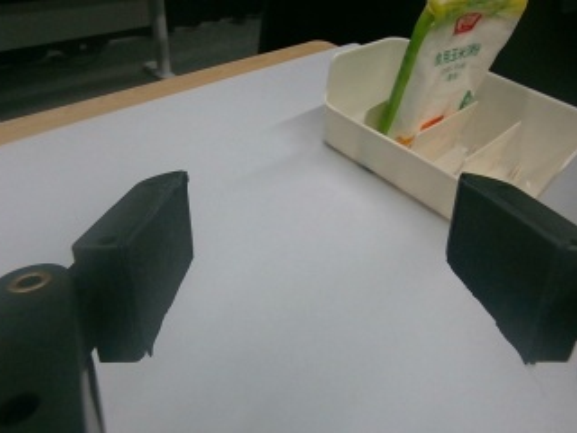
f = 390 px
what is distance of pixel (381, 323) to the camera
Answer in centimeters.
It's roughly 27.6 cm from the lens.
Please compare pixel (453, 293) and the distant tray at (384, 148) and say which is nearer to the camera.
Closer: pixel (453, 293)
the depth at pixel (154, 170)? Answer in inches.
Depth: 14.7 in.
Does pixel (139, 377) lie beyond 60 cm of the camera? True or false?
False
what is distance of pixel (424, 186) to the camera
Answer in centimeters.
Around 35.8 cm.
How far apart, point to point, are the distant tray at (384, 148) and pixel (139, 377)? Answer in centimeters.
Somewhere around 27.7 cm.
